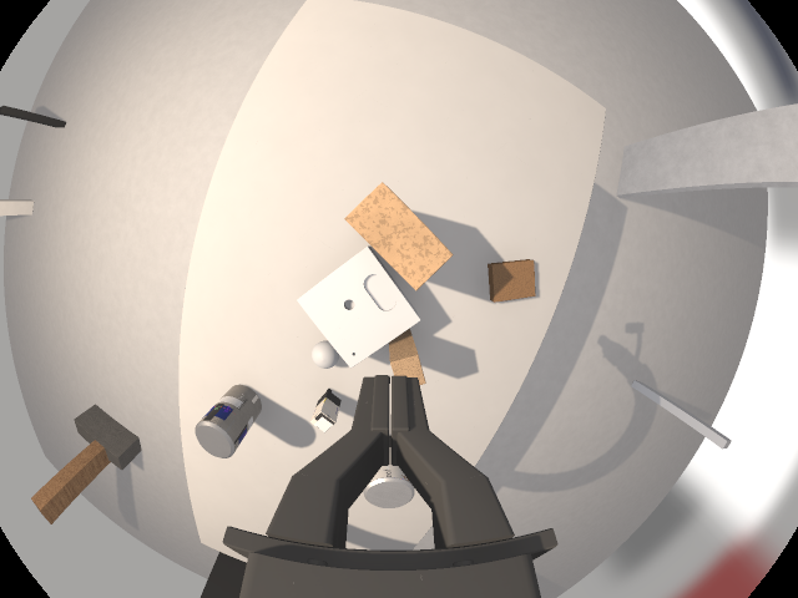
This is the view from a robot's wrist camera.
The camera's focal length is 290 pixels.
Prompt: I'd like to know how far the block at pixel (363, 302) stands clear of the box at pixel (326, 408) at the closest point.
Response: Approximately 8 centimeters.

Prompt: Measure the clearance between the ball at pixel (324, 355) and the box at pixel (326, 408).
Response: Approximately 4 centimeters.

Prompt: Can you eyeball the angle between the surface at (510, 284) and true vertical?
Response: Approximately 90°.

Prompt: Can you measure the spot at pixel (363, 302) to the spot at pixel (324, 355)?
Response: Approximately 10 centimeters.

